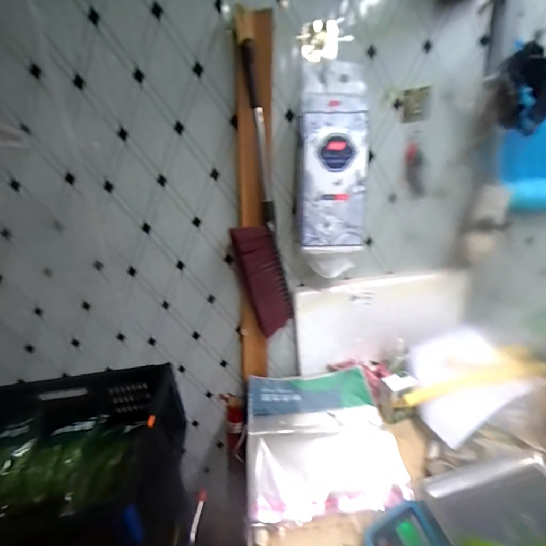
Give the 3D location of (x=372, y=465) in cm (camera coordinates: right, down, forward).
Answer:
(20.4, 39.5, 70.2)

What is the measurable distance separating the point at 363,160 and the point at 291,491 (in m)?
0.66

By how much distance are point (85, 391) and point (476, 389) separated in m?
1.00

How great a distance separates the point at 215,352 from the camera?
956 millimetres

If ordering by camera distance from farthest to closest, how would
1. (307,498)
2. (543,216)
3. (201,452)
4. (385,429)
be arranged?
(201,452)
(543,216)
(385,429)
(307,498)

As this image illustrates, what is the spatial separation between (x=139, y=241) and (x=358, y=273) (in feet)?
1.83

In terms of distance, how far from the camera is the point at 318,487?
664mm

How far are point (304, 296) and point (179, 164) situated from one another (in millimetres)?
422

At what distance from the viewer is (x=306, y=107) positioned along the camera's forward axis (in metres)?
0.67

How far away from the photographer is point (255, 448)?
2.428ft

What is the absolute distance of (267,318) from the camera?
810mm

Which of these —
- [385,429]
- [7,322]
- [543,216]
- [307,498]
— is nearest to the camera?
[307,498]

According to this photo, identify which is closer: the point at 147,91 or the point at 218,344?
the point at 147,91

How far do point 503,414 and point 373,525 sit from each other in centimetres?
36.5

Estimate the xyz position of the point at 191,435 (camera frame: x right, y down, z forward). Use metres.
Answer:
(-0.254, 0.508, 1.063)

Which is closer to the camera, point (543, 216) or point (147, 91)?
point (147, 91)

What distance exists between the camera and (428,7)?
2.095ft

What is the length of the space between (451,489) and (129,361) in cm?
79.9

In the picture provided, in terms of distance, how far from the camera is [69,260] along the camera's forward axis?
84.1cm

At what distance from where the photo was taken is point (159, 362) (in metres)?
0.95

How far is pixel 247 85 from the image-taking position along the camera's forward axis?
62.9cm

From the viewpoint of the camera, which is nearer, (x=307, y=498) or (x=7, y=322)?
(x=307, y=498)

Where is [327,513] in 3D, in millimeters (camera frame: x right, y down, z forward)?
(101, 442, 626)
